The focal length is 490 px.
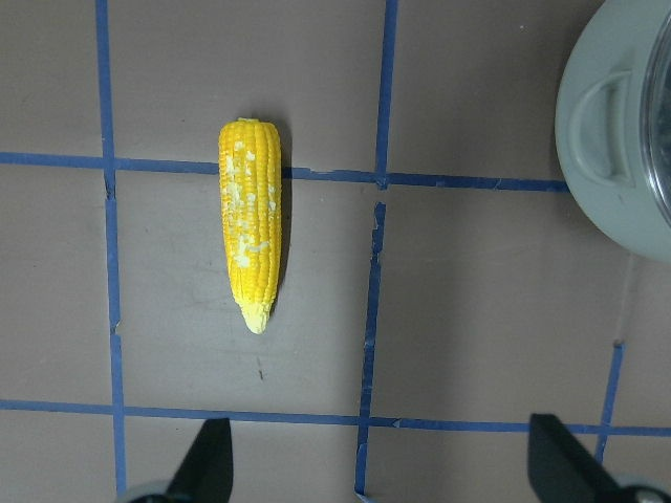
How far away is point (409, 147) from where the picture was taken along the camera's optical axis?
0.424 m

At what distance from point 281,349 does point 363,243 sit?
0.128 m

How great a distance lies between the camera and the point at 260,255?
15.67 inches

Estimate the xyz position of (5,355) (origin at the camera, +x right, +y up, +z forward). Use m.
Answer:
(-0.317, -0.098, 0.461)

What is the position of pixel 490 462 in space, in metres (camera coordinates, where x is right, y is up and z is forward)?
(0.153, -0.211, 0.490)

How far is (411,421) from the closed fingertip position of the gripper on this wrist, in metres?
0.343

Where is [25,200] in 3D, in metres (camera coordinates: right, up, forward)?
(-0.278, 0.047, 0.431)

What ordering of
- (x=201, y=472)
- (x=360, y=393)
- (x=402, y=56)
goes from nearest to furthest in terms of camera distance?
(x=201, y=472) < (x=402, y=56) < (x=360, y=393)

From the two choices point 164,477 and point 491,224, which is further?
point 164,477

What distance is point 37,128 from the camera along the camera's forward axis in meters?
0.418

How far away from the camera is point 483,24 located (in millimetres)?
404

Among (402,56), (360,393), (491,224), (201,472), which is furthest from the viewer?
(360,393)

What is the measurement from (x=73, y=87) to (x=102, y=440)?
334 millimetres

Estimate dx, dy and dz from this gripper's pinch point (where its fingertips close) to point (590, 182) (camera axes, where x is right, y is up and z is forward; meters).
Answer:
(0.172, 0.109, 0.195)

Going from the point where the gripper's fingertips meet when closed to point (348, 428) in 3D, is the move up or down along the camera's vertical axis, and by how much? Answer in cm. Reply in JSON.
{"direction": "down", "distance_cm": 11.5}

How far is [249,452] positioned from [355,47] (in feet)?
1.289

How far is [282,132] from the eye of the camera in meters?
0.421

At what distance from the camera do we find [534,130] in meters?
0.422

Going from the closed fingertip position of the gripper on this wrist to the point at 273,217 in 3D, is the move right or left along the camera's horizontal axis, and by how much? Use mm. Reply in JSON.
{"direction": "left", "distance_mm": 66}

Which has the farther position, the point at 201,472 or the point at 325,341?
the point at 325,341

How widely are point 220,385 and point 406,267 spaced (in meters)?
0.211

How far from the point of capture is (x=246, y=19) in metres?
0.401

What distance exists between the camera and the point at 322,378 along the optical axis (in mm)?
470

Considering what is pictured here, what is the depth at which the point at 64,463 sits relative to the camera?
1.595 feet

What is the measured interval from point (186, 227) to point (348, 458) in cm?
27.7

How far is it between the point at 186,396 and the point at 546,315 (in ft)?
1.160

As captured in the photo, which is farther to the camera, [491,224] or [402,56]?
[491,224]
